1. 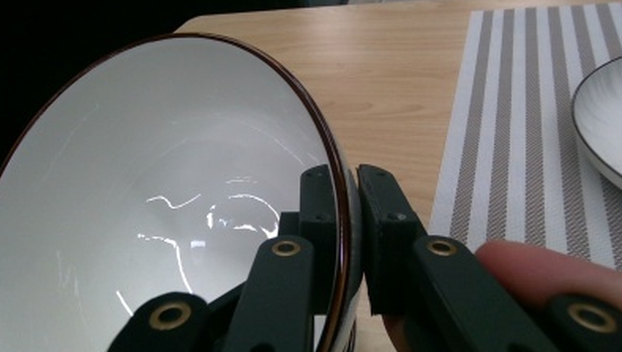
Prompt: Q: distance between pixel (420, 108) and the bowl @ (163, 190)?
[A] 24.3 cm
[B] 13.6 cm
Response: [A]

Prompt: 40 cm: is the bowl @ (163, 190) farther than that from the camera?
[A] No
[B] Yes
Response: [A]

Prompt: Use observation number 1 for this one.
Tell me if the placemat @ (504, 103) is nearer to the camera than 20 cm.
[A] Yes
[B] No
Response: [B]

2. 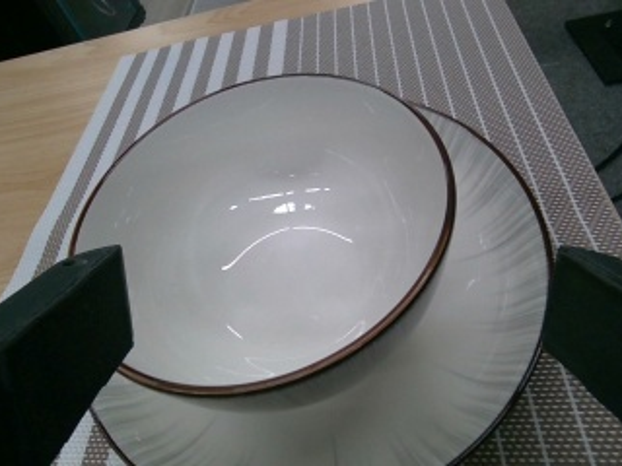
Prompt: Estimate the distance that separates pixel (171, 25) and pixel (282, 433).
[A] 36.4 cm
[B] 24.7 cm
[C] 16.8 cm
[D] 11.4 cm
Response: [A]

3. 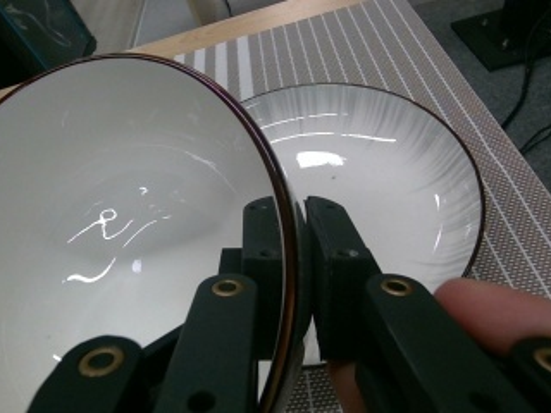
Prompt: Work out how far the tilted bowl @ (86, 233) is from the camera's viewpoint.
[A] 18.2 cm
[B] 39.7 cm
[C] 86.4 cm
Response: [A]

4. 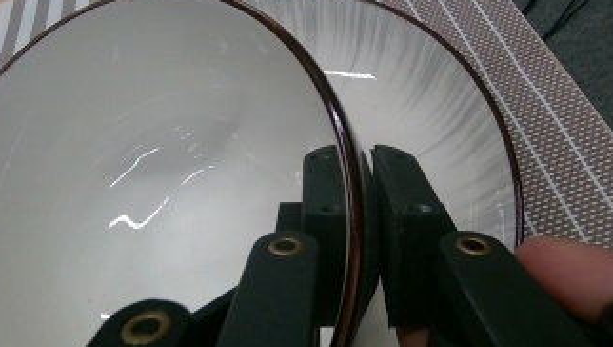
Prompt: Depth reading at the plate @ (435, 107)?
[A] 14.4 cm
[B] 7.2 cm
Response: [A]

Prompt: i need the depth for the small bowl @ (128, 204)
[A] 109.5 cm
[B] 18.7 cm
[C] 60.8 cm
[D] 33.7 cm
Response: [B]

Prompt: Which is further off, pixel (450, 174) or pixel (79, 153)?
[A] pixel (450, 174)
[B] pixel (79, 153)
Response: [B]

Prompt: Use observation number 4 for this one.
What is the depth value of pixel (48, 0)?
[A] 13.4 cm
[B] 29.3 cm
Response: [B]

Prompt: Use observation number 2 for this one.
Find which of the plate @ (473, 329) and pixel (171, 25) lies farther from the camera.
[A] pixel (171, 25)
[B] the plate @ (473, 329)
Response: [A]

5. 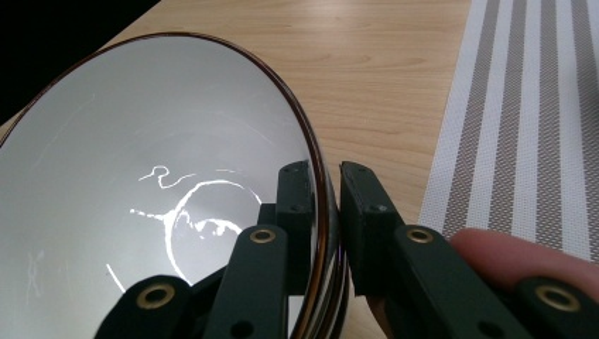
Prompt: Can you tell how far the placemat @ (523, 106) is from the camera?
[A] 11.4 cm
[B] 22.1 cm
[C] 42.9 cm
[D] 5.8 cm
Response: [B]

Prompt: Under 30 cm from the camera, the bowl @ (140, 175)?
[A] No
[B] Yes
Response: [B]

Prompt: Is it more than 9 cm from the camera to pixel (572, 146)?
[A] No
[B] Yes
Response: [B]

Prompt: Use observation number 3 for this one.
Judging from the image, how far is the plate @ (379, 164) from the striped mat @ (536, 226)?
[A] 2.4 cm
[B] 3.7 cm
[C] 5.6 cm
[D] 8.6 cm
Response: [D]

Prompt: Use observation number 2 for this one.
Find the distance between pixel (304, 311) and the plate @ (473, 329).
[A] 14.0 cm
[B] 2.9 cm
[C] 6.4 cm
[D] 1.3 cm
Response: [C]

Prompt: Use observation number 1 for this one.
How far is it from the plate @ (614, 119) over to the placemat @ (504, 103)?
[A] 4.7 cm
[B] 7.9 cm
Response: [B]

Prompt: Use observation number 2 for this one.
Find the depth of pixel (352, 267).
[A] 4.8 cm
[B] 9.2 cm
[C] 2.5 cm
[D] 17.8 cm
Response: [D]

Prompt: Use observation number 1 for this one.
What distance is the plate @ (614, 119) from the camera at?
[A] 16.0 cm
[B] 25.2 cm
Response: [B]

